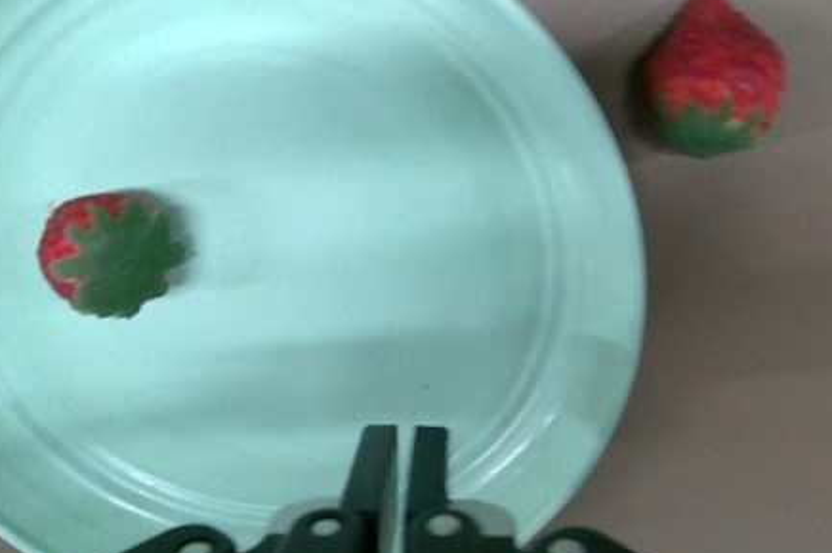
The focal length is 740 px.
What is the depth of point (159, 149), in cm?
19.0
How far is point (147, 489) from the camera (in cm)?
21.1
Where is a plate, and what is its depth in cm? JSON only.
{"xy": [392, 172], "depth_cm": 19.0}
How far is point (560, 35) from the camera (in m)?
0.184
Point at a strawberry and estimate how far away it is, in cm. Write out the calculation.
Pixel: (107, 248)
Endpoints: (55, 288), (164, 211)
Apparent size = √((164 − 55)² + (288 − 211)²) = 133 px
Real size ≈ 3.1 cm
Distance = focal length × real size ÷ apparent size = 740 × 3.1 ÷ 133 = 17.2 cm
